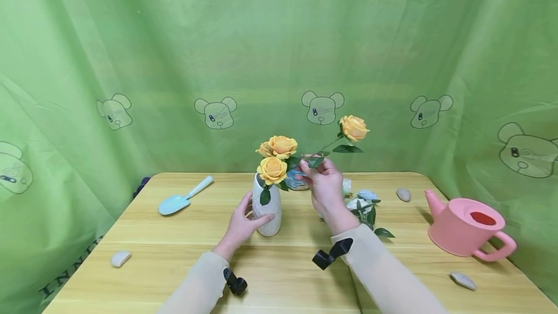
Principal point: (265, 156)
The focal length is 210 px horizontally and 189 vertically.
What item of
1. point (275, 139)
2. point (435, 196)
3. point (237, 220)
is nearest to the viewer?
point (275, 139)

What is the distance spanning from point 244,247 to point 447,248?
0.50 meters

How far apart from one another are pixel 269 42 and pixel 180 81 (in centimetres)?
26.4

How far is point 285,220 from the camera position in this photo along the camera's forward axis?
0.61 meters

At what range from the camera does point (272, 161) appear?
0.40 m

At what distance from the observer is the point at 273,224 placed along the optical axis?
1.726ft

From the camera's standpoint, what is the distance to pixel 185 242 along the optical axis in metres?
0.56

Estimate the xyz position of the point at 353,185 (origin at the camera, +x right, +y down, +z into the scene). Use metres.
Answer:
(0.290, 0.108, 0.695)

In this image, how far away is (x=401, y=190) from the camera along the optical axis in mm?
687

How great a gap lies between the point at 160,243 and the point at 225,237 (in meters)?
0.21

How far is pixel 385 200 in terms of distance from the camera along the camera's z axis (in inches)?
25.97

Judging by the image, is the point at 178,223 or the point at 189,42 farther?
the point at 178,223

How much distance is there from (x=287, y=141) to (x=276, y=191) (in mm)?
138

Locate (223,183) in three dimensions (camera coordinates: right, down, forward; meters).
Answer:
(-0.155, 0.114, 0.777)

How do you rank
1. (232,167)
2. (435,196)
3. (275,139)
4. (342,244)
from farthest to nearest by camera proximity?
(232,167) → (435,196) → (275,139) → (342,244)

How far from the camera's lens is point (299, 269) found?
484 millimetres

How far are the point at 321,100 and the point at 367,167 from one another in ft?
1.17

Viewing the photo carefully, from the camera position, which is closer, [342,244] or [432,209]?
[342,244]

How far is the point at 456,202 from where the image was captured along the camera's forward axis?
483 mm

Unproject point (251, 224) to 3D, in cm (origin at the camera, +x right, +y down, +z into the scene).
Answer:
(-3.3, 17.0, 47.2)

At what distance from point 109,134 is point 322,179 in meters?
0.60

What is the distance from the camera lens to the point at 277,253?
0.52 m

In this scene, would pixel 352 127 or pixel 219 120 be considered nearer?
pixel 352 127
